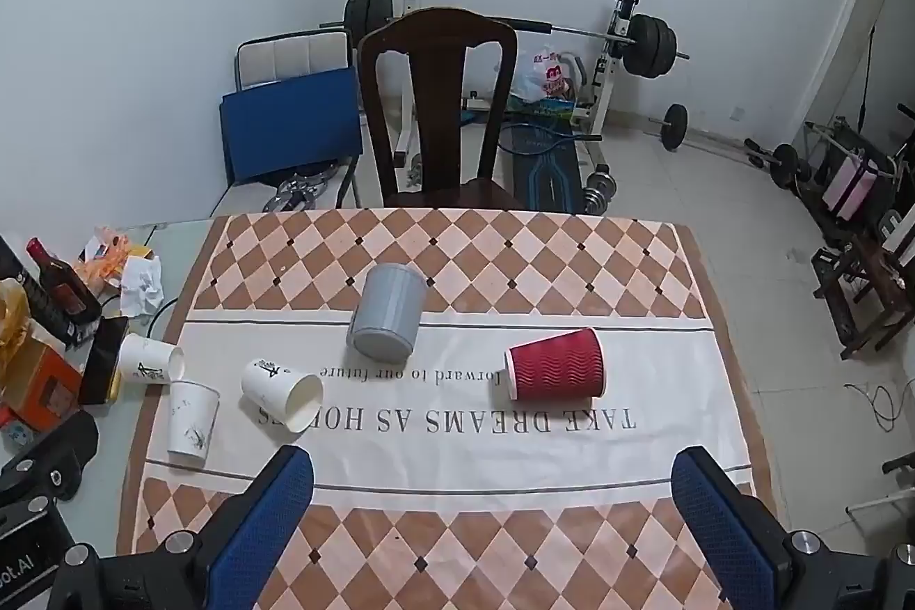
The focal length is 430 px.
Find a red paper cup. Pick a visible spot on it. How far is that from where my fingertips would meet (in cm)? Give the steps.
Where the fingertips would meet: at (495, 445), depth ≈ 12.9 cm
Red paper cup: at (563, 368), depth ≈ 48.3 cm
Forward = object depth - fingertip depth = 48.3 - 12.9 = 35.4 cm
Right of the fingertips ≈ 7.9 cm
Down from the fingertips ≈ 1.0 cm
Straight-line distance = √(forward² + right² + down²) = √(35.4² + 7.9² + 1.0²) = 36.3 cm
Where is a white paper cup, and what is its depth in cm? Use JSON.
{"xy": [284, 393], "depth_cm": 43.2}
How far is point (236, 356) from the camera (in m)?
0.52
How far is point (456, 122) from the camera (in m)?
1.08
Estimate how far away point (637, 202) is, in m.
1.94
